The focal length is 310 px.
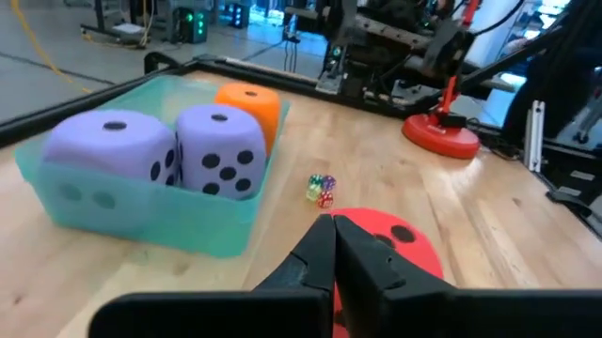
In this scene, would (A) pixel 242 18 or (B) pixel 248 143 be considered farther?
(A) pixel 242 18

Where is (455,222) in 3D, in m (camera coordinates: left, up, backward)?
(-0.188, -0.063, -0.374)

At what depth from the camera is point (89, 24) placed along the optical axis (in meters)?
3.945

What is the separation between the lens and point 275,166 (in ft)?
1.334

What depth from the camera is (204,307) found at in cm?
3.5

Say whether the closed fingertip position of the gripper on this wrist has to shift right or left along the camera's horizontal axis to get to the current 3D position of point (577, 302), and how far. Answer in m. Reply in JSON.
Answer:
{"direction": "right", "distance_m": 0.022}

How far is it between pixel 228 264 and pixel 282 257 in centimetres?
4.8

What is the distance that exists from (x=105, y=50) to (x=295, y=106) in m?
3.782

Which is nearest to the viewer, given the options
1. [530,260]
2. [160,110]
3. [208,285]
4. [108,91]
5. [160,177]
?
[208,285]

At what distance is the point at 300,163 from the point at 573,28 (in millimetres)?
557

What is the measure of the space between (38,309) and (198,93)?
305mm

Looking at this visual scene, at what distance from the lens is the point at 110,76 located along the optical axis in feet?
9.189

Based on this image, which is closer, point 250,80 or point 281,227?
point 281,227

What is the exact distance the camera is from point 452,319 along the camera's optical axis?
1.42 inches

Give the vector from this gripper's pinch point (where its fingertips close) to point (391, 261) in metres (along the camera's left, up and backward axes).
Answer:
(-0.010, -0.002, 0.039)

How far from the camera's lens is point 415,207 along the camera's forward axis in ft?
1.266

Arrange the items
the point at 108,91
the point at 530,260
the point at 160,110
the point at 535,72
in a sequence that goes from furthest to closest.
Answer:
the point at 535,72 > the point at 108,91 > the point at 160,110 > the point at 530,260

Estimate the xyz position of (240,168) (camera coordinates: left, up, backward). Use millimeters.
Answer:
(62, 4, -300)

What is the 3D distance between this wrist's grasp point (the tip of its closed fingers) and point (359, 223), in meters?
0.102

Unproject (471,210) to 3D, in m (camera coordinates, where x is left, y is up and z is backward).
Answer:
(-0.225, -0.052, -0.405)

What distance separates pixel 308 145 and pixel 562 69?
0.520m

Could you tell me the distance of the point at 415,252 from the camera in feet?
0.636

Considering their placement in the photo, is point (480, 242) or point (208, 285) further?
point (480, 242)

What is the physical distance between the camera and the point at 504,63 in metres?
0.598

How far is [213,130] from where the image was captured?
0.916 feet

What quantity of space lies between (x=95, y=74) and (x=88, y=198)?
10.556 ft

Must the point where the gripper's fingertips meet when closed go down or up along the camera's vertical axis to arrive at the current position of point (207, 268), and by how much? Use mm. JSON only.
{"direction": "down", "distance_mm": 61}
